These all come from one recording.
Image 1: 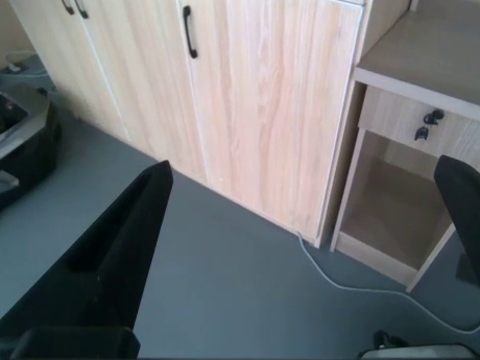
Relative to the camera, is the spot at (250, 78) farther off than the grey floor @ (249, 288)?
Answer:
No
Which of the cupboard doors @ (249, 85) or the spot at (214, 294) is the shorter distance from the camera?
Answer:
cupboard doors @ (249, 85)
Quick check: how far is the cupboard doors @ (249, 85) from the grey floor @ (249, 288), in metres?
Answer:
0.541
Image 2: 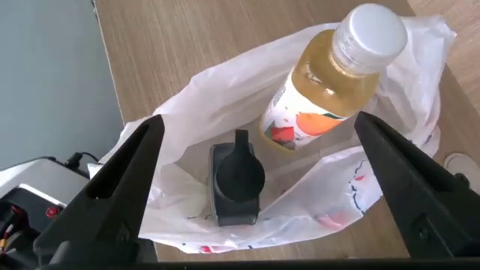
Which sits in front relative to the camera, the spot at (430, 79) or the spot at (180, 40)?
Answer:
spot at (430, 79)
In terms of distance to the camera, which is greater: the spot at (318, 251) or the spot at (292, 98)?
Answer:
spot at (318, 251)
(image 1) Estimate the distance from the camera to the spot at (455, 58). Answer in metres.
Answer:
0.593
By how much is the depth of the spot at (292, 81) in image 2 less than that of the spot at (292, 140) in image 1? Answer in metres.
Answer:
0.581
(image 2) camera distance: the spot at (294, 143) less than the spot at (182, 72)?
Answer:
Yes
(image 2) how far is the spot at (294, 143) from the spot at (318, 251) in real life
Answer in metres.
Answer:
0.133
